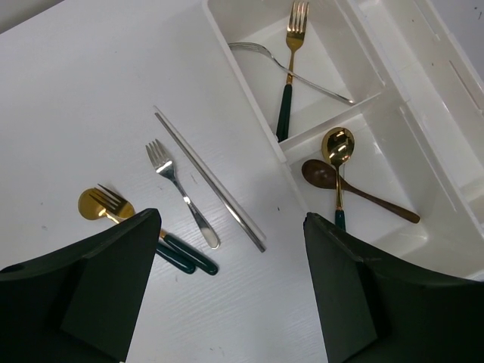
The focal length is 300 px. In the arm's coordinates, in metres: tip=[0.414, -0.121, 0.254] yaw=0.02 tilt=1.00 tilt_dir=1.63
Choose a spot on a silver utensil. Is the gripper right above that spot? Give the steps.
Silver utensil: pixel (244, 221)
Spot straight below the gripper: (247, 217)
Offset right in the picture ≈ -0.004 m
Offset up in the picture ≈ -0.004 m
Picture right, in the arm's axes = (cos(yaw), sin(yaw)) = (cos(0.02), sin(0.02)) = (1.000, 0.020)
Picture up, in the arm's axes = (-sin(yaw), cos(yaw)) = (-0.020, 1.000)
Move = offset right * picture right + offset up * picture up = -0.004 * (1.000, 0.020) + (-0.004) * (-0.020, 1.000) = (-0.004, -0.004) m
Goal = tip + move = (0.414, -0.121) + (-0.004, -0.004) = (0.410, -0.125) m
Length of the move = sqrt((-0.004)^2 + (-0.004)^2) = 0.006 m
Lined up (within 0.02 m)? 0.006 < 0.02, so yes
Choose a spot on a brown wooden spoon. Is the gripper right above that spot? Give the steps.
Brown wooden spoon: pixel (318, 173)
Spot straight below the gripper: (247, 217)
Offset right in the picture ≈ 0.087 m
Offset up in the picture ≈ 0.055 m
Picture right, in the arm's axes = (cos(yaw), sin(yaw)) = (cos(0.02), sin(0.02)) = (1.000, 0.020)
Picture up, in the arm's axes = (-sin(yaw), cos(yaw)) = (-0.020, 1.000)
Move = offset right * picture right + offset up * picture up = 0.087 * (1.000, 0.020) + 0.055 * (-0.020, 1.000) = (0.086, 0.057) m
Goal = tip + move = (0.414, -0.121) + (0.086, 0.057) = (0.500, -0.064) m
Length of the move = sqrt(0.086^2 + 0.057^2) = 0.103 m
Lined up (within 0.02 m)? 0.103 >= 0.02, so no
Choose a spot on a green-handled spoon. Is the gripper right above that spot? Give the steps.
Green-handled spoon: pixel (338, 141)
Spot straight below the gripper: (247, 217)
Offset right in the picture ≈ 0.108 m
Offset up in the picture ≈ 0.090 m
Picture right, in the arm's axes = (cos(yaw), sin(yaw)) = (cos(0.02), sin(0.02)) = (1.000, 0.020)
Picture up, in the arm's axes = (-sin(yaw), cos(yaw)) = (-0.020, 1.000)
Move = offset right * picture right + offset up * picture up = 0.108 * (1.000, 0.020) + 0.090 * (-0.020, 1.000) = (0.106, 0.092) m
Goal = tip + move = (0.414, -0.121) + (0.106, 0.092) = (0.520, -0.029) m
Length of the move = sqrt(0.106^2 + 0.092^2) = 0.140 m
Lined up (within 0.02 m)? 0.140 >= 0.02, so no
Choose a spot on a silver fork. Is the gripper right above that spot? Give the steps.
Silver fork: pixel (163, 165)
Spot straight below the gripper: (247, 217)
Offset right in the picture ≈ -0.109 m
Offset up in the picture ≈ 0.066 m
Picture right, in the arm's axes = (cos(yaw), sin(yaw)) = (cos(0.02), sin(0.02)) = (1.000, 0.020)
Picture up, in the arm's axes = (-sin(yaw), cos(yaw)) = (-0.020, 1.000)
Move = offset right * picture right + offset up * picture up = -0.109 * (1.000, 0.020) + 0.066 * (-0.020, 1.000) = (-0.110, 0.064) m
Goal = tip + move = (0.414, -0.121) + (-0.110, 0.064) = (0.304, -0.057) m
Length of the move = sqrt((-0.110)^2 + 0.064^2) = 0.127 m
Lined up (within 0.02 m)? 0.127 >= 0.02, so no
